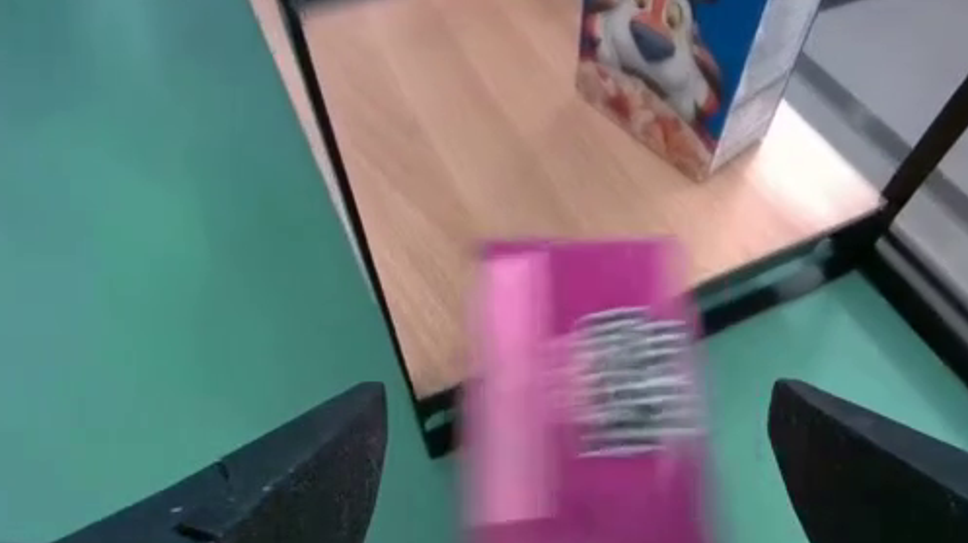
What's the left-right separation from the fingertips to the box seen at x=585, y=409? Report lengths in cm.

Should be 0.2 centimeters left.

